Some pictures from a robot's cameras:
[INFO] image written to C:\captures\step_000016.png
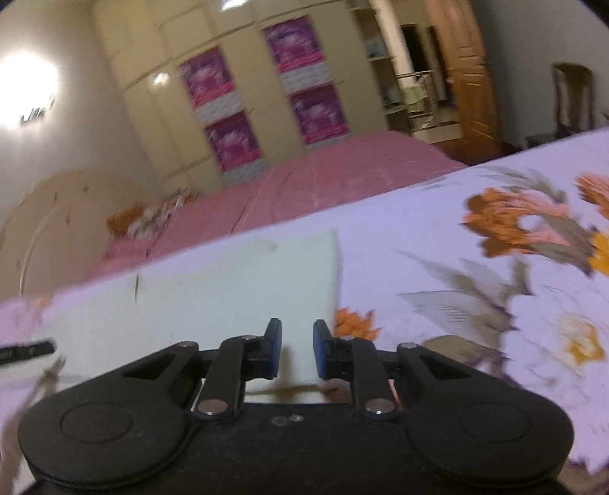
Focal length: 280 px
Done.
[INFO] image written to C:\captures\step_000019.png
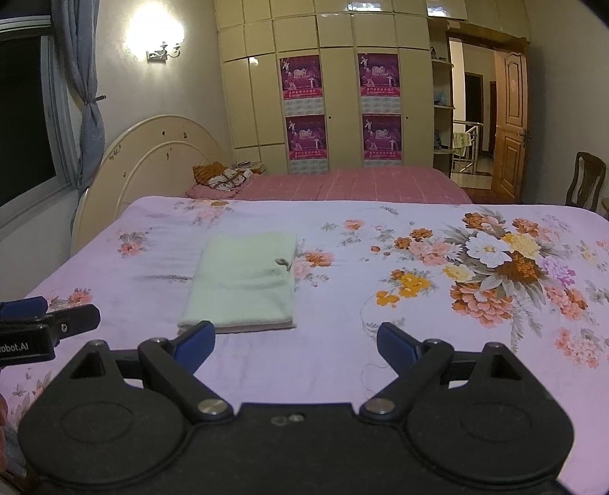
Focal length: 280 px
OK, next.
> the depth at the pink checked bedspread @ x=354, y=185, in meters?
The depth is 1.90 m.
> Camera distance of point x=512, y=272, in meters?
That's 0.48 m.
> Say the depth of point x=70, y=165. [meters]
Estimated at 0.99 m.
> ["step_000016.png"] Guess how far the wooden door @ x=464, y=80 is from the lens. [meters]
Roughly 2.15 m.
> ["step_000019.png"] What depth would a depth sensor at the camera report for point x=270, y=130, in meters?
That's 2.68 m.
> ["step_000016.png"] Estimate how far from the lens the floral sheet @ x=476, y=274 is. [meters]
0.18 m or so.
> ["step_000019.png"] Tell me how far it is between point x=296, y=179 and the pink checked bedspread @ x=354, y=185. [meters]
Around 0.55 m.
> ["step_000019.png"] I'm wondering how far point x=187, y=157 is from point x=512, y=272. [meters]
Straight line: 2.12 m.
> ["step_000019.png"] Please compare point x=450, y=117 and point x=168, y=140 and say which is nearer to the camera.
It's point x=168, y=140.
